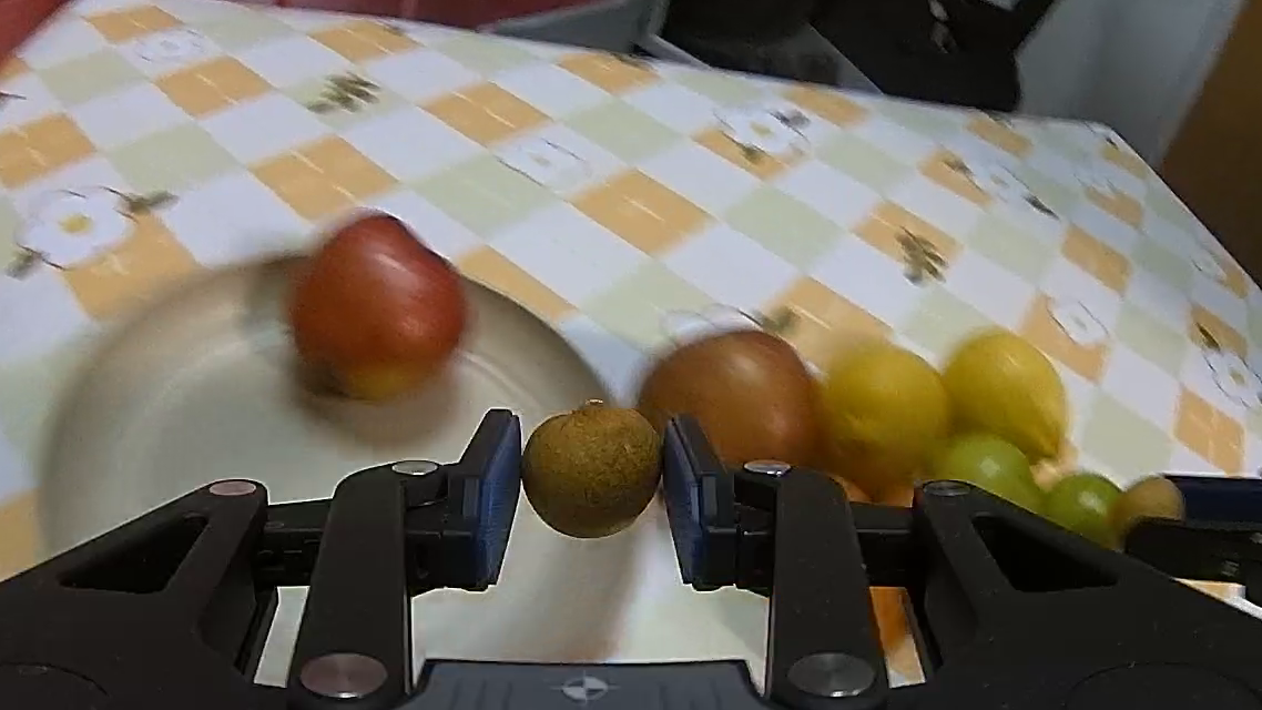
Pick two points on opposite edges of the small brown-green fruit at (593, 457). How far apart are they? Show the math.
True size ≈ 2.6 cm
Opposite edges: (575, 537), (606, 404)
Size in the image = √((606 - 575)² + (537 - 404)²) = 137 px
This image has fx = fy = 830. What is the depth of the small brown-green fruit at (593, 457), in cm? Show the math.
Distance = focal length × true size / size in the image = 830 × 2.6 / 137 = 15.8 cm
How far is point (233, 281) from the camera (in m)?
0.290
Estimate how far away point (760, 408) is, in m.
0.258
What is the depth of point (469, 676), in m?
0.060
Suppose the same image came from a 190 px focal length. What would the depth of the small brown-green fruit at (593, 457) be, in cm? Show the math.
Distance = focal length × true size / size in the image = 190 × 2.6 / 137 = 3.6 cm
